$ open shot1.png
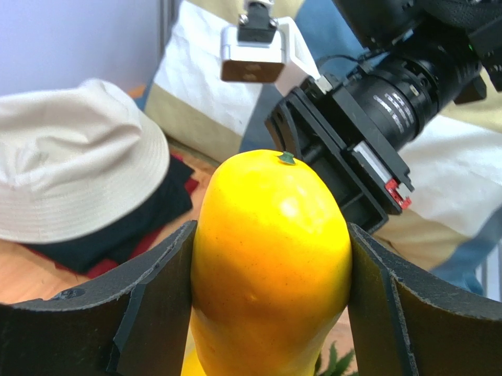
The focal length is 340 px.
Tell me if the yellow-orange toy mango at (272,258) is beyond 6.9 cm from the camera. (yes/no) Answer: yes
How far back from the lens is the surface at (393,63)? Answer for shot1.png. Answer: 21.9 cm
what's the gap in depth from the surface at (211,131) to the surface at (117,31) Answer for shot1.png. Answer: 9.8 cm
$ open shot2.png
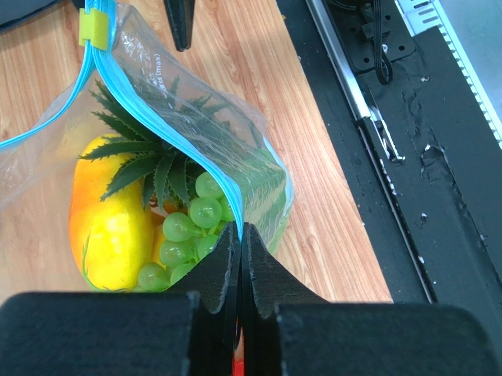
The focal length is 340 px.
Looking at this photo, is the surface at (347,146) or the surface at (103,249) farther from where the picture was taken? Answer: the surface at (347,146)
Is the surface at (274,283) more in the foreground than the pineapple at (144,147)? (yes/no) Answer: yes
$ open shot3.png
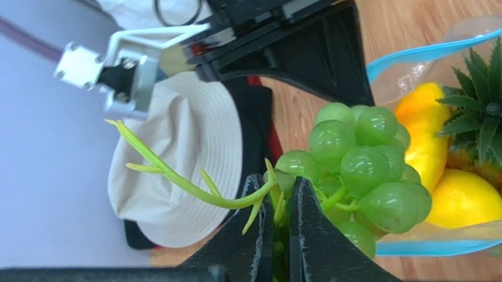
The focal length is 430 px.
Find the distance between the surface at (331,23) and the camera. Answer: 27.4 cm
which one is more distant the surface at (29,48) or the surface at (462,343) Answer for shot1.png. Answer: the surface at (29,48)
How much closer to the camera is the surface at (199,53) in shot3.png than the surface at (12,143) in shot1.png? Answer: 16.7 cm
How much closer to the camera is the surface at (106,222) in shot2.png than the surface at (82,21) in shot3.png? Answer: 62.3 cm
